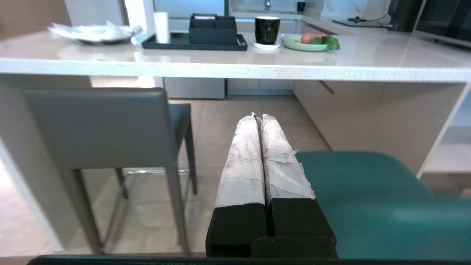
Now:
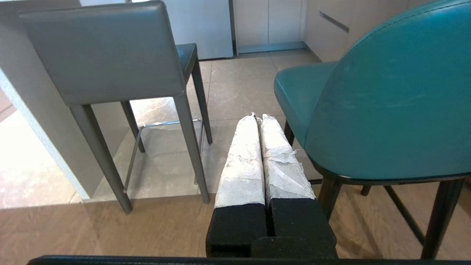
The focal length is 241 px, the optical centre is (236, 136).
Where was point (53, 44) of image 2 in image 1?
[53, 116]
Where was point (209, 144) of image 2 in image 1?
[194, 194]
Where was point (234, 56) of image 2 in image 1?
[225, 97]
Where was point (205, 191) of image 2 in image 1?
[186, 249]
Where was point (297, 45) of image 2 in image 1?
[286, 93]
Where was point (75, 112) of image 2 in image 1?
[64, 175]
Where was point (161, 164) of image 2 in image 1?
[144, 214]
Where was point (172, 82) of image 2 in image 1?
[165, 156]
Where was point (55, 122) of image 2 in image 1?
[40, 173]
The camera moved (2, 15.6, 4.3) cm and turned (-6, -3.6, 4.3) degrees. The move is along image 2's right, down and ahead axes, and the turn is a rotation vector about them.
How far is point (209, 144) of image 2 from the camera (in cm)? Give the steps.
Match in image 1: (194, 194)
Lens distortion: small
Corrected for the turn = (194, 194) rotated by (6, 3.6, -4.3) degrees = (214, 170)
Disparity in y = 170 - 144 = 26 px
Pixels from centre = 170 - 136 = 34 px
Depth = (focal length · move down - pixels from centre · move ahead) / disparity = (241 · 15.6 - 34 · 4.3) / 26 = (3759.6 - 146.2) / 26 = 3613.4 / 26 = 139.0 cm
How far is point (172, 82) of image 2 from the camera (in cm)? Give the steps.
Match in image 1: (165, 156)
Lens distortion: small
Corrected for the turn = (165, 156) rotated by (6, 3.6, -4.3) degrees = (182, 135)
Disparity in y = 135 - 82 = 53 px
Pixels from centre = 135 - 136 = -1 px
Depth = (focal length · move down - pixels from centre · move ahead) / disparity = (241 · 15.6 - (-1) · 4.3) / 53 = (3759.6 - (-4.3)) / 53 = 3763.9 / 53 = 71.0 cm
